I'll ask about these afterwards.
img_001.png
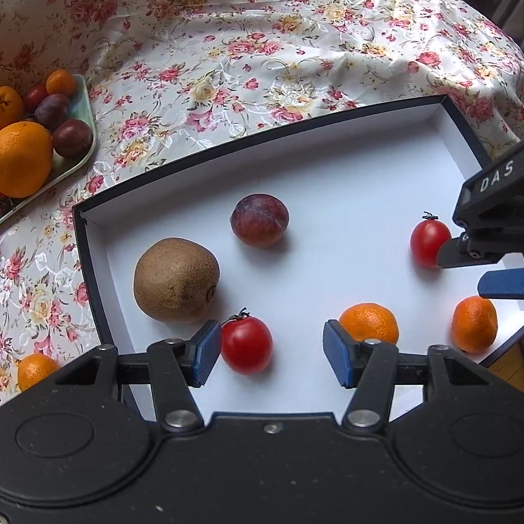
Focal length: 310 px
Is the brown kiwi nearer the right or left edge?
left
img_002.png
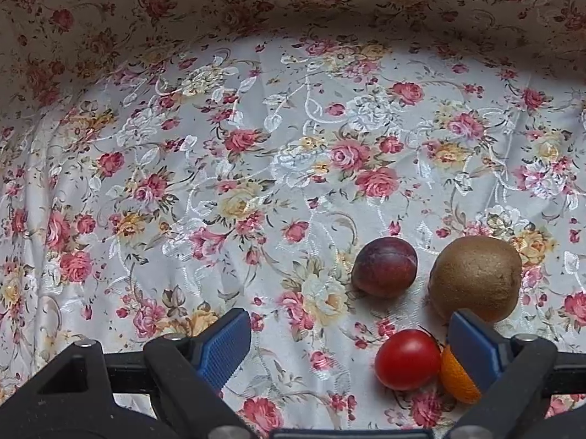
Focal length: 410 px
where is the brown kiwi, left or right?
right
